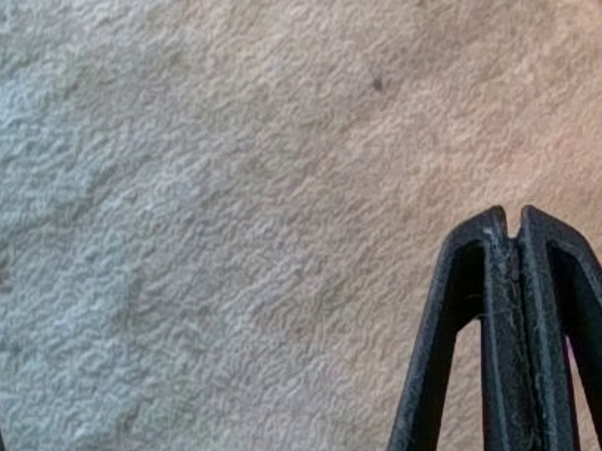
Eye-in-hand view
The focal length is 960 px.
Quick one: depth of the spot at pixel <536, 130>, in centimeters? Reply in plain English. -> The camera sees the spot at pixel <536, 130> at a depth of 73.4 centimeters.
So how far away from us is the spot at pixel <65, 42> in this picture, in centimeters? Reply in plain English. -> The distance from the camera to the spot at pixel <65, 42> is 79.7 centimeters.
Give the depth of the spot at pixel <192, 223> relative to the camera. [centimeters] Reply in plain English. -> Looking through the camera, the spot at pixel <192, 223> is about 74.2 centimeters away.
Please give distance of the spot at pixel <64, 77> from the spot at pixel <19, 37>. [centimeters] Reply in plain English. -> From the spot at pixel <64, 77> to the spot at pixel <19, 37> it is 5.0 centimeters.
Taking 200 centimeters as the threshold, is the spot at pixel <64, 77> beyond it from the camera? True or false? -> false
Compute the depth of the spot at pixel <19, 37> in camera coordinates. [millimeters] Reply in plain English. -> The camera sees the spot at pixel <19, 37> at a depth of 802 millimeters.
